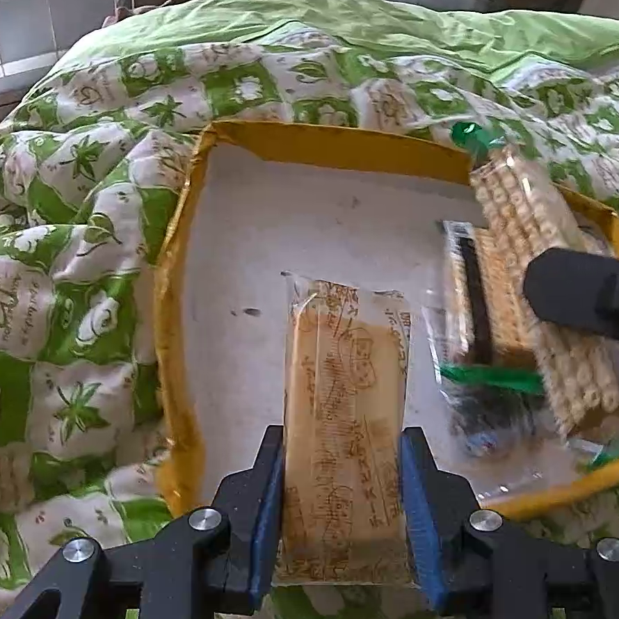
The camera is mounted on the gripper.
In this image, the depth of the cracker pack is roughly eleven centimetres.
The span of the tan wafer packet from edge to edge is three centimetres.
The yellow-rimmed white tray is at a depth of twenty-one centimetres.
